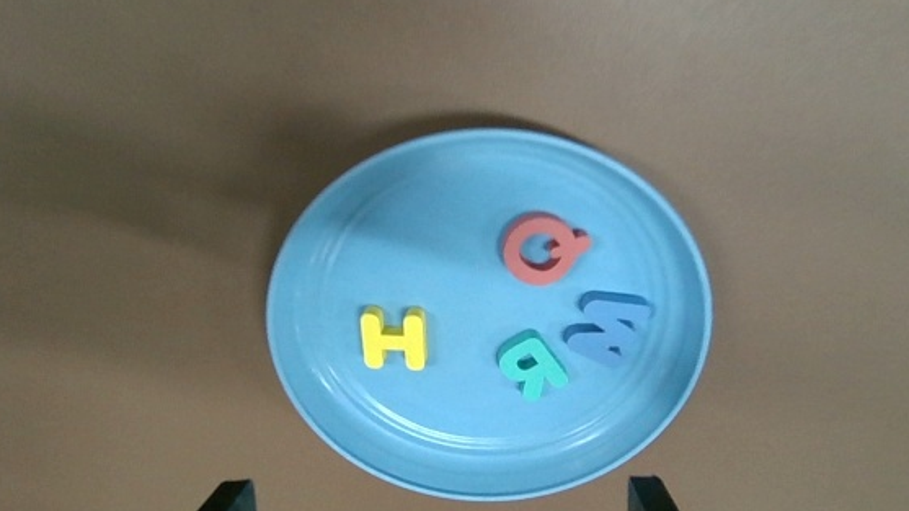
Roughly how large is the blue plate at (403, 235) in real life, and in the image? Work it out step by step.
Real size ≈ 19.4 cm
Edge pixels: (268, 315), (710, 315)
Apparent size = 710 - 268 = 442 px
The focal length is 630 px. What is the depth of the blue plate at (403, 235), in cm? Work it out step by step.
Depth = focal length * real size / apparent size = 630 * 19.4 / 442 = 27.7 cm
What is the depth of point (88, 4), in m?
0.241
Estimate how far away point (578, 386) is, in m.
0.319
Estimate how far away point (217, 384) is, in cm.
32.5
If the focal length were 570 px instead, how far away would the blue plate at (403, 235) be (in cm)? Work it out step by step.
Depth = focal length * real size / apparent size = 570 * 19.4 / 442 = 25.0 cm
